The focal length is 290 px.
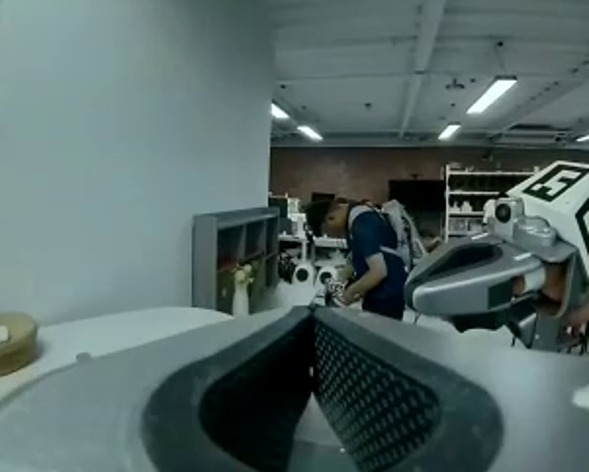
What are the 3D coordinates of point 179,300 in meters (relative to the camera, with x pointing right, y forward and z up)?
(-0.565, 1.438, -0.332)

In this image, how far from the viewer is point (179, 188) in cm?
134.0

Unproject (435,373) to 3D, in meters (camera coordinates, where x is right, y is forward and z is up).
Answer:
(0.032, 0.065, -0.033)

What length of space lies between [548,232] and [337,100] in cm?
428.1

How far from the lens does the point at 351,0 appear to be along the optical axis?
1.74 m

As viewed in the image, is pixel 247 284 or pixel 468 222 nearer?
pixel 247 284

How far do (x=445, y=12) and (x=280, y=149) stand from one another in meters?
3.71

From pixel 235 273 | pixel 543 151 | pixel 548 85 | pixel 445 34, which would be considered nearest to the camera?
pixel 235 273

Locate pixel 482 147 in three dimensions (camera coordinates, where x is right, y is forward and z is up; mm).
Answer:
(3365, 4544, 1445)

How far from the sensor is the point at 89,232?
90.7 cm

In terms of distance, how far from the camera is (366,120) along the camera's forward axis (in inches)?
176.29

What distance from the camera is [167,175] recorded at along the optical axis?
49.00 inches

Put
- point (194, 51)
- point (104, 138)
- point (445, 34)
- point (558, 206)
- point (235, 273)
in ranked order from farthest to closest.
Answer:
point (445, 34) > point (235, 273) > point (194, 51) > point (104, 138) > point (558, 206)

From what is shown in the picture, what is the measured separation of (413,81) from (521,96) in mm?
2065

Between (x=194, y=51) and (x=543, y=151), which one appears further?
(x=543, y=151)

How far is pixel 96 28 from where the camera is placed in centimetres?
73.3

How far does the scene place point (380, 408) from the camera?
0.247 ft

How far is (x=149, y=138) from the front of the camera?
1.10 meters

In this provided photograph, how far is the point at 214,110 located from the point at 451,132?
4.24 m

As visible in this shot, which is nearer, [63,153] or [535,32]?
[63,153]

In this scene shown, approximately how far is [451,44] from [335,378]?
315.9cm

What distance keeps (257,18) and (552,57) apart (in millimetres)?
3015

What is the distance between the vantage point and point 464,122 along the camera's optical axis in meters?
4.23
